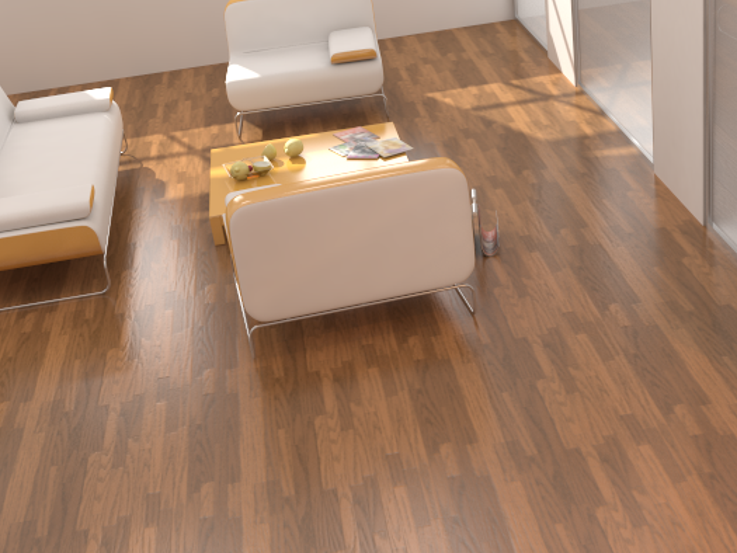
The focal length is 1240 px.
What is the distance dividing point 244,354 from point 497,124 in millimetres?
2735

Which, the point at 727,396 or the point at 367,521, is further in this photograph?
the point at 727,396

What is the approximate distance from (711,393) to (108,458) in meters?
2.09

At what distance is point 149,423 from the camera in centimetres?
451

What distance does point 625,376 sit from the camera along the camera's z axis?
4384mm

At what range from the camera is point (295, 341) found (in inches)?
195

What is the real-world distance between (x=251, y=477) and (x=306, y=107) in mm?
4093

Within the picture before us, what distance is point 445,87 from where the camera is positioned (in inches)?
308

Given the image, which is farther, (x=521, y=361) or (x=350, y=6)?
(x=350, y=6)

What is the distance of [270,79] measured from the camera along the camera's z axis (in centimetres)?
727

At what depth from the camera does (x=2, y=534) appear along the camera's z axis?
3989 mm

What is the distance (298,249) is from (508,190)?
1784 mm

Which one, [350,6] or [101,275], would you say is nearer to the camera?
[101,275]

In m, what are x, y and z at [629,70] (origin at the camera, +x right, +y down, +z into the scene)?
(1.32, -1.04, 6.35)

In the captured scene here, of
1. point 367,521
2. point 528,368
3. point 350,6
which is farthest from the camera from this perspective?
point 350,6

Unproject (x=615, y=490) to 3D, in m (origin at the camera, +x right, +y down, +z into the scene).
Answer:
(0.76, 0.66, 3.78)

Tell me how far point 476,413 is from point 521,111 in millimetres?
3289

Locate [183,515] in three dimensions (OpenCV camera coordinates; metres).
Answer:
(-0.59, 0.76, 3.95)

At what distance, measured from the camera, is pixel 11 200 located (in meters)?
5.62

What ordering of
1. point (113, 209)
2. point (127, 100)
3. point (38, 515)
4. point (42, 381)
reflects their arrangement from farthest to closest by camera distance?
point (127, 100) → point (113, 209) → point (42, 381) → point (38, 515)

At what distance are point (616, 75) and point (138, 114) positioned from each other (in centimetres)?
319

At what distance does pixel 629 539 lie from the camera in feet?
11.7

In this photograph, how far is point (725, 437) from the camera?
3965 millimetres
